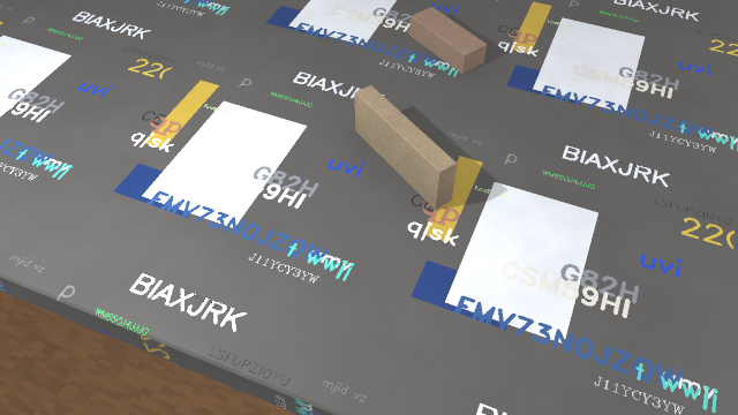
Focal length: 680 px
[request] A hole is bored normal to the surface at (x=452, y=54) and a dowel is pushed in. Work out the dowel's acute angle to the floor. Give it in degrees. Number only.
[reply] 1
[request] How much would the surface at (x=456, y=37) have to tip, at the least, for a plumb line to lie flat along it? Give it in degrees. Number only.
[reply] 90
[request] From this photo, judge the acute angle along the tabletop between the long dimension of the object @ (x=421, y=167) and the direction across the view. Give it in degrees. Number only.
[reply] 55
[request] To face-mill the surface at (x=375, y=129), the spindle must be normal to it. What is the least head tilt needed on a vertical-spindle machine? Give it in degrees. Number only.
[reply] 90
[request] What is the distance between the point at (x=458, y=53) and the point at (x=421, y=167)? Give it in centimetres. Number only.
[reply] 17.3
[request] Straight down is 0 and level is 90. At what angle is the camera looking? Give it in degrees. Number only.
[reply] 41
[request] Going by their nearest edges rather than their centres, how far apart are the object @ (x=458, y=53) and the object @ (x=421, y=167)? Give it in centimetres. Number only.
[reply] 11.5
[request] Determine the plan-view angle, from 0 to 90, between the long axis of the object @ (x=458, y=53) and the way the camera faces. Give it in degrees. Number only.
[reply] 38
